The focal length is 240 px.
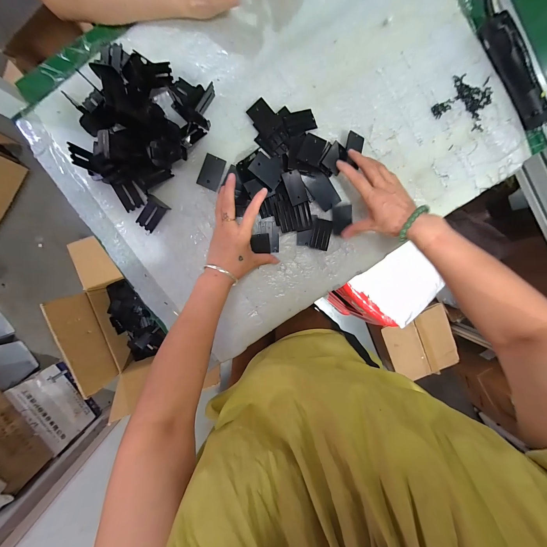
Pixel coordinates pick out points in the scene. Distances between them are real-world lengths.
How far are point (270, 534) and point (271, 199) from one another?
1.293 ft

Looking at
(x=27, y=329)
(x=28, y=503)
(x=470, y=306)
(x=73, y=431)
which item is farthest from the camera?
(x=27, y=329)

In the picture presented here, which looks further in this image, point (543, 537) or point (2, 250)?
point (2, 250)

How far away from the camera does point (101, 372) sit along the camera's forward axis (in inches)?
30.66

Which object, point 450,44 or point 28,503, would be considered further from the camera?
point 28,503

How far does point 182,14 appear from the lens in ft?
1.255

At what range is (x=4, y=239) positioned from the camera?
1.162m

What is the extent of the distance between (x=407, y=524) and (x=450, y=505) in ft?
0.080

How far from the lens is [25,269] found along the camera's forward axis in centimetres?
129.8

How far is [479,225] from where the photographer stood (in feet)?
3.400

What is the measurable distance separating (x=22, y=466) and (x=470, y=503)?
4.417 feet

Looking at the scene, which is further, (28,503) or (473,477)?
(28,503)

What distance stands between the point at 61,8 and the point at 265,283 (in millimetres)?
552

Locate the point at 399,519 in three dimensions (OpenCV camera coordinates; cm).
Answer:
(6.6, 13.0, 12.7)

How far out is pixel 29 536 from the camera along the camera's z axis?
67.7cm

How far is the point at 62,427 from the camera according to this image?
1.090 m

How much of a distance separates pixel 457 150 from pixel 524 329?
0.340 m

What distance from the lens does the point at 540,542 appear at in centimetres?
11.3

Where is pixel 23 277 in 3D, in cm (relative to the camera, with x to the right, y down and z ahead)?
(-133.9, 2.0, 129.3)

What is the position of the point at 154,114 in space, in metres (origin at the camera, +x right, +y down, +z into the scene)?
(-0.197, -0.263, 0.398)

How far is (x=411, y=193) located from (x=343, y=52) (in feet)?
0.880

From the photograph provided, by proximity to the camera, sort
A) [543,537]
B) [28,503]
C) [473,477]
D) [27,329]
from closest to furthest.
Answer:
[543,537] → [473,477] → [28,503] → [27,329]

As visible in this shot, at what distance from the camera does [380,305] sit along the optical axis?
760 millimetres
